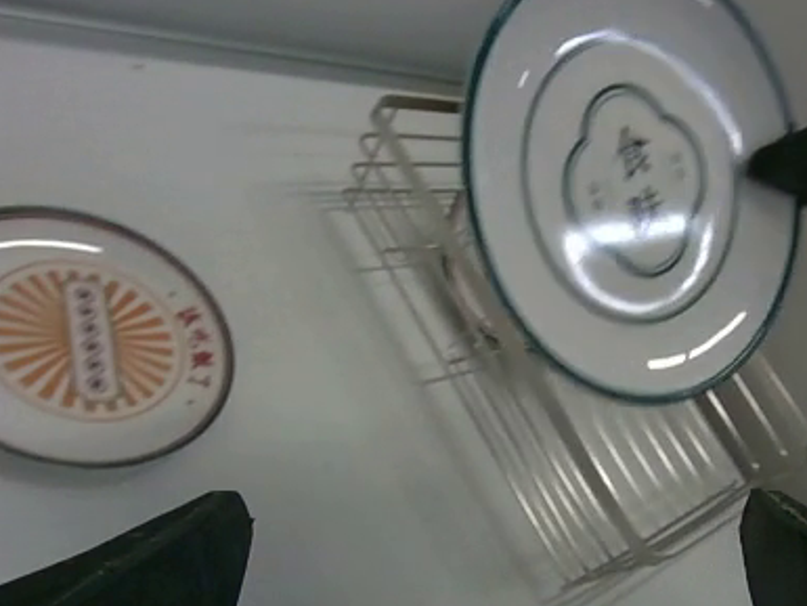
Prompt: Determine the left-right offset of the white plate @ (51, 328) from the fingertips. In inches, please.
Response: left: 10.0

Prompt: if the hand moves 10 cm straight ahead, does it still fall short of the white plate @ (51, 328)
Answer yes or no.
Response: yes

